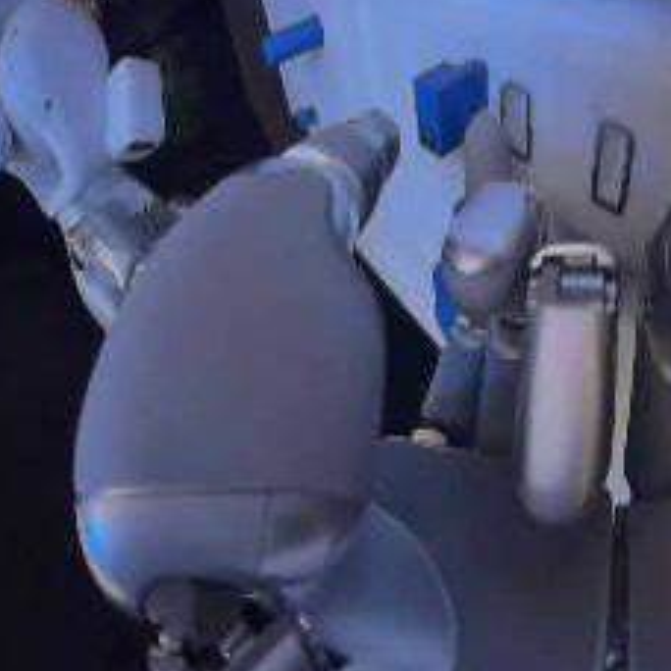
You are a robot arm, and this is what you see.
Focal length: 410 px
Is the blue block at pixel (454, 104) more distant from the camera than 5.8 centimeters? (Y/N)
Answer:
Y
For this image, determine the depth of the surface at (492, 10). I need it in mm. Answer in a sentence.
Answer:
From the viewpoint of this photo, the surface at (492, 10) is 101 millimeters away.
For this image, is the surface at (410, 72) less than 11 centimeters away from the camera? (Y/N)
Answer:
N
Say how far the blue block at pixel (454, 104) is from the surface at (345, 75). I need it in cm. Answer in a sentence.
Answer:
The distance of the blue block at pixel (454, 104) from the surface at (345, 75) is about 13.3 centimeters.
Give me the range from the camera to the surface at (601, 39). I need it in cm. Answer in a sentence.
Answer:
From the viewpoint of this photo, the surface at (601, 39) is 7.2 centimeters away.
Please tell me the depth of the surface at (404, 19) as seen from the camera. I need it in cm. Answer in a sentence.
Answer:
Measured from the camera, the surface at (404, 19) is 14.6 centimeters away.
